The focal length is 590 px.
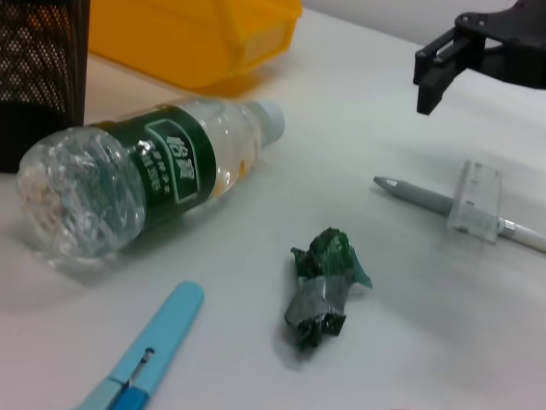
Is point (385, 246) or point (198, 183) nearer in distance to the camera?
point (198, 183)

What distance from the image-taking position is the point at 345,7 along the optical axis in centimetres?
82.8

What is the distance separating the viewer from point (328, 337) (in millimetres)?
281

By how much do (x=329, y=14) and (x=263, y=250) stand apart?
597mm

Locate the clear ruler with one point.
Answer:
(475, 202)

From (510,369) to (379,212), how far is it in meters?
0.132

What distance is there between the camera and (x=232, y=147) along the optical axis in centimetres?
32.3

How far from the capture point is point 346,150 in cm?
46.1

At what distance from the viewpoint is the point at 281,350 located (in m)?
0.266

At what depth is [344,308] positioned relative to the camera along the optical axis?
0.989 feet

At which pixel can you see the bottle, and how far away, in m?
(143,178), 0.264 m

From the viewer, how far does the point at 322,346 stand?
274mm

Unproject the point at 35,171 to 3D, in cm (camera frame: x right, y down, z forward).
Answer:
(-10.0, -1.4, 24.7)

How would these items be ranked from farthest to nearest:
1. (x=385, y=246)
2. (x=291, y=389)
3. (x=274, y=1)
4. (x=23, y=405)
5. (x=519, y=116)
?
(x=519, y=116)
(x=274, y=1)
(x=385, y=246)
(x=291, y=389)
(x=23, y=405)

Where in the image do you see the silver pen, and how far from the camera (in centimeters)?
(422,196), 40.6 centimeters

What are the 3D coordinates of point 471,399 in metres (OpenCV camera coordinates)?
(0.089, 0.088, 0.270)

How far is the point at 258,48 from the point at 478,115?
0.256 m

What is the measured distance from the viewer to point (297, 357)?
265 millimetres

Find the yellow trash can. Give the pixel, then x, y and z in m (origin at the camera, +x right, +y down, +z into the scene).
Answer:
[201,14], at (-0.054, -0.143, 0.442)

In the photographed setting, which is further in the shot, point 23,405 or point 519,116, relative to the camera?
point 519,116

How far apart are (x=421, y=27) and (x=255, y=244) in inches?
23.21
